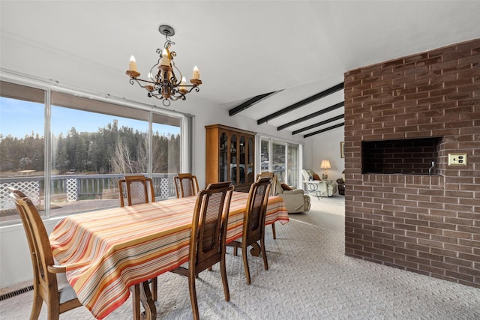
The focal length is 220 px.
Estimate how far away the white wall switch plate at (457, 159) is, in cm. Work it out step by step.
Edges: (447, 159), (467, 159)
Real size ≈ 18.7 cm
Apparent size = 467 - 447 = 20 px
Distance = focal length * real size / apparent size = 220 * 18.7 / 20 = 205.7 cm
